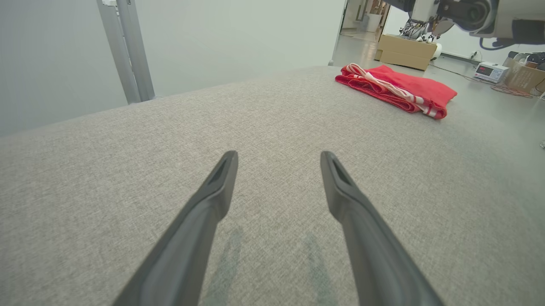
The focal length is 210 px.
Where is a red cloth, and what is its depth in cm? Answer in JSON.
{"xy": [415, 94], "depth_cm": 34.3}
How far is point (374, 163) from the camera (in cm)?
20.4
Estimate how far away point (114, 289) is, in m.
0.098
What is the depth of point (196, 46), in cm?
60.8
